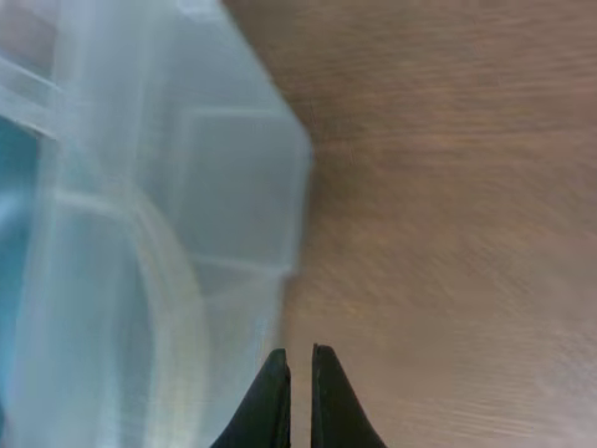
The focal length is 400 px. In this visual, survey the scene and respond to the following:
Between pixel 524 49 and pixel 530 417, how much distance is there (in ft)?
0.473

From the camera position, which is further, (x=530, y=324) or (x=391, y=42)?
(x=391, y=42)

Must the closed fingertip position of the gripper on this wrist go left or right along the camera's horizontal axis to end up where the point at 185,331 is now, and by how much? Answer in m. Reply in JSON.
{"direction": "left", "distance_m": 0.050}

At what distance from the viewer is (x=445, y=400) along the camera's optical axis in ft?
0.533

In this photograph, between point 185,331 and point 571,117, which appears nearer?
point 571,117

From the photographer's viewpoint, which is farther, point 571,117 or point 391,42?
point 391,42

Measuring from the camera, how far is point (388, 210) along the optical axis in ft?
0.580

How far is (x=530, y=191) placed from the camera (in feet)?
0.521

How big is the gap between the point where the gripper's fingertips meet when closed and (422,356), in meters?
0.091

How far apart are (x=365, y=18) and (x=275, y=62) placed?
0.047 meters

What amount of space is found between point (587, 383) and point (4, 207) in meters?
0.271

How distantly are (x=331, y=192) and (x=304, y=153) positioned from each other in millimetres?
23

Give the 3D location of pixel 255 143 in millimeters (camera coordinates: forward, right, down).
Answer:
(186, -20, -37)

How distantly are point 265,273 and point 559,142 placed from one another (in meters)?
0.131

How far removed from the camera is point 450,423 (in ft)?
0.528

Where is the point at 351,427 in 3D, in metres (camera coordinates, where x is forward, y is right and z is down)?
(0.060, 0.008, 0.030)

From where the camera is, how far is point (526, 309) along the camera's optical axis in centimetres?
15.6

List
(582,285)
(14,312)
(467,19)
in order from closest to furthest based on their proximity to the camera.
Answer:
(582,285) → (467,19) → (14,312)

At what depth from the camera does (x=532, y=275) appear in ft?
0.512

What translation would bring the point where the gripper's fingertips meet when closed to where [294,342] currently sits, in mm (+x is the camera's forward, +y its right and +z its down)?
(91, 0, 20)

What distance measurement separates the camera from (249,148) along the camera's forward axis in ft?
0.609

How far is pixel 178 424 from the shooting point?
0.603ft

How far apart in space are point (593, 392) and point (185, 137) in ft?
0.640

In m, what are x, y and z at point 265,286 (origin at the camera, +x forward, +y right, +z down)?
(0.185, -0.015, 0.029)

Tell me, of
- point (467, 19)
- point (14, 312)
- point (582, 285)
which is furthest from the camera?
point (14, 312)

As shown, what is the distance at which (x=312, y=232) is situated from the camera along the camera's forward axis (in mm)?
188

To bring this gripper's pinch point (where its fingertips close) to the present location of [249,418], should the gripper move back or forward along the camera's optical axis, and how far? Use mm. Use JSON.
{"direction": "back", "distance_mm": 32}
